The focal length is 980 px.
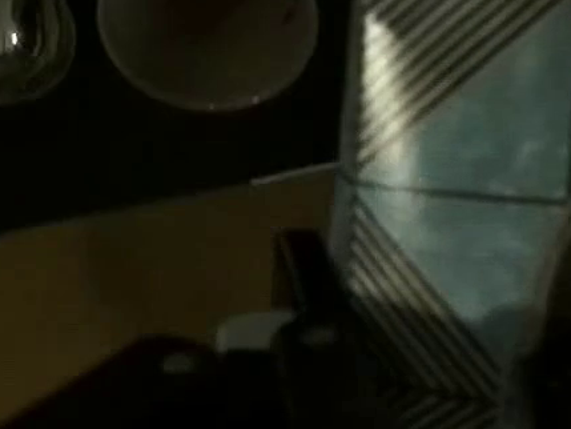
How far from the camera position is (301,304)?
0.479ft

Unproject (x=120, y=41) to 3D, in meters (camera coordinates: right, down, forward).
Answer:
(-0.076, -0.080, 0.445)

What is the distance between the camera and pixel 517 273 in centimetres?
13.7

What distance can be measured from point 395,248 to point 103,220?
2.082 ft

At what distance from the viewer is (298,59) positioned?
442mm

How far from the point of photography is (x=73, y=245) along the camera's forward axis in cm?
75.5

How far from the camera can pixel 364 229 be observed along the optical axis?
0.465ft

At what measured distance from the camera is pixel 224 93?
1.532ft

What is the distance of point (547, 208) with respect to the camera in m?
0.136

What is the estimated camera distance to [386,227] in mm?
141

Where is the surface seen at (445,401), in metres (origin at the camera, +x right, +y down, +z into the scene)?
(0.018, 0.022, 0.119)

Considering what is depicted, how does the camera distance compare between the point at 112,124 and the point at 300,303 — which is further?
the point at 112,124

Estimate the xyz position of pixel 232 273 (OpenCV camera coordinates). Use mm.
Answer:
(-39, 42, 698)

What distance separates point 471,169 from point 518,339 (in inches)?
0.93

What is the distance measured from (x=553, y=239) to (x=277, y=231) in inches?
22.43

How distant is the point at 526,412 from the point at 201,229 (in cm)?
62.0

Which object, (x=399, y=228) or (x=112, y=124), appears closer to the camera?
(x=399, y=228)

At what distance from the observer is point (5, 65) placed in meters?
0.592

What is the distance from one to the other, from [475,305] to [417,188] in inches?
0.70

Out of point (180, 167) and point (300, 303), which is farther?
point (180, 167)

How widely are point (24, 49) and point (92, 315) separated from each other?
0.723 feet
